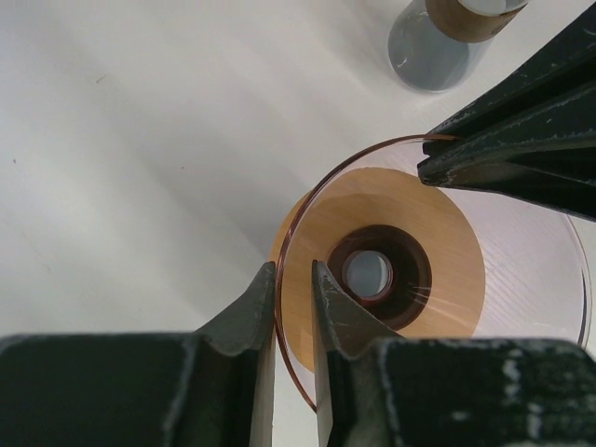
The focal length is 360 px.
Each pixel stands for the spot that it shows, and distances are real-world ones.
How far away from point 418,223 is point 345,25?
0.823ft

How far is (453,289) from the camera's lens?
0.205 metres

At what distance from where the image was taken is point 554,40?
99 millimetres

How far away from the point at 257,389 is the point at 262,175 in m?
0.291

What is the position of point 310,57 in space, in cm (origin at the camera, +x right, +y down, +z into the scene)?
(0.8, -16.4, 35.2)

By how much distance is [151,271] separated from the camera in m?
0.327

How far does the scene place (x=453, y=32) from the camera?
0.913 feet

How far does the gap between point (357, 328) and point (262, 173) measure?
0.897ft

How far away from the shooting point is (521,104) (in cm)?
10.9

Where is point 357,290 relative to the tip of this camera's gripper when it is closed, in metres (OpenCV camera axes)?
(0.034, 0.020, 0.065)

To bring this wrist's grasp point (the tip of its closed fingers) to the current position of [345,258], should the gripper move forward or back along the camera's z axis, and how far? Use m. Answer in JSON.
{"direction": "forward", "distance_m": 0.059}

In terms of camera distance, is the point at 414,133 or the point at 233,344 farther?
the point at 414,133

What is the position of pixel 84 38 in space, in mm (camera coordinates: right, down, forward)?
(-208, -178, 340)

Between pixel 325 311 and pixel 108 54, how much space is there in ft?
1.190

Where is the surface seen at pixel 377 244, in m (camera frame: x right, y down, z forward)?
(0.044, 0.011, 0.212)

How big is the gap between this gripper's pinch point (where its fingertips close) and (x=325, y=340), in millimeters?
75

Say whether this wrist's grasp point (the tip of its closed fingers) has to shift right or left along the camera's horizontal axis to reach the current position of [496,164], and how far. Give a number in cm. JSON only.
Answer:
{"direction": "right", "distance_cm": 6.7}

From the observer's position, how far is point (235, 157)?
1.115ft

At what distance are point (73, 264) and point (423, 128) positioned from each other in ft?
1.153

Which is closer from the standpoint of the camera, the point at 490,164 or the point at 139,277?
the point at 490,164

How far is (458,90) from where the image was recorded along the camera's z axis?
0.360 metres

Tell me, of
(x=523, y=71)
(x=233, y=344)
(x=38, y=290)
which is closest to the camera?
(x=233, y=344)

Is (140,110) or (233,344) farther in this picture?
(140,110)

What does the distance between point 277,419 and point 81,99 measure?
34.6cm

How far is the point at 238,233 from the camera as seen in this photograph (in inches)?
13.17

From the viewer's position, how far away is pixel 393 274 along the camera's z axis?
21.5 cm

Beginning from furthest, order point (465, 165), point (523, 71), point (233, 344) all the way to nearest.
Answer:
point (465, 165) > point (523, 71) > point (233, 344)
